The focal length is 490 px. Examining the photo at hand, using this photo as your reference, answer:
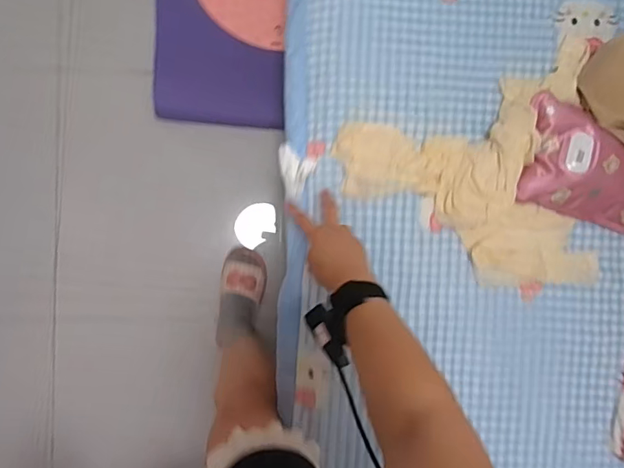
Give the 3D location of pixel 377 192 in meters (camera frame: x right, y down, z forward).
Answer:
(0.103, -0.066, 0.784)

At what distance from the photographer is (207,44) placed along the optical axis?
1159mm

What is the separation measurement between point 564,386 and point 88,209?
1.096 metres

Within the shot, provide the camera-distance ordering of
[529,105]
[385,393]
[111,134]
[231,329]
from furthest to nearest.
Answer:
[111,134] > [231,329] > [529,105] > [385,393]

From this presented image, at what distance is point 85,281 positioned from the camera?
1.228 metres

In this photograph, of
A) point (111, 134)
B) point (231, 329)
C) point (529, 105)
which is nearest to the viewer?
point (529, 105)

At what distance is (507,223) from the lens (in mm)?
762

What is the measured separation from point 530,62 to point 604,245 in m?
0.315

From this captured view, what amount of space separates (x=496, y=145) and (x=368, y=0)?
0.299 m

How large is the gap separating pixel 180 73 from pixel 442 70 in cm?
62.7

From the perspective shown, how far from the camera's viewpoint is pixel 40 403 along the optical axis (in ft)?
3.820

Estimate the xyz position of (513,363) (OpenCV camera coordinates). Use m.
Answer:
(0.315, 0.203, 0.780)

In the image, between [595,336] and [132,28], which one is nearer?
[595,336]

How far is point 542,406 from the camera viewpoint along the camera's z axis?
30.99 inches

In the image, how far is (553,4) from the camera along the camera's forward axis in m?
0.807

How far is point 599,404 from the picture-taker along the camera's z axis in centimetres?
80.0

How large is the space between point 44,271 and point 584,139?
1.155 metres

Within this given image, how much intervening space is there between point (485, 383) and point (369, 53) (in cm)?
54.5

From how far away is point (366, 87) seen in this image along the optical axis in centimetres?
76.9

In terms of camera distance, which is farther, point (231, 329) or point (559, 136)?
point (231, 329)

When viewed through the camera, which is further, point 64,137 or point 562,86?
point 64,137

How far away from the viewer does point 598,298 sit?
2.622ft

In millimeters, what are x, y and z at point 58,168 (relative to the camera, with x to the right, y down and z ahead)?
(-603, -156, 1170)
